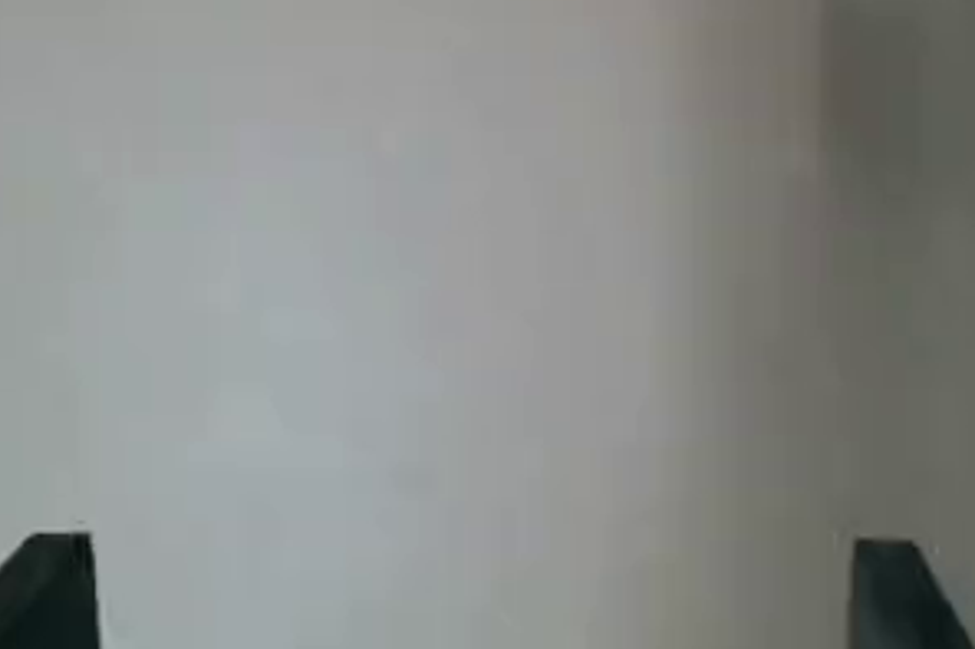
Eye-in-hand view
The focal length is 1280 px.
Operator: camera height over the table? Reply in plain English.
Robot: It's 64.6 cm up.
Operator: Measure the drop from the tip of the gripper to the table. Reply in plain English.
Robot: The tips are 49.3 cm up.
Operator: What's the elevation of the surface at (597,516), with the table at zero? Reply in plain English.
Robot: It's 0.0 cm up.
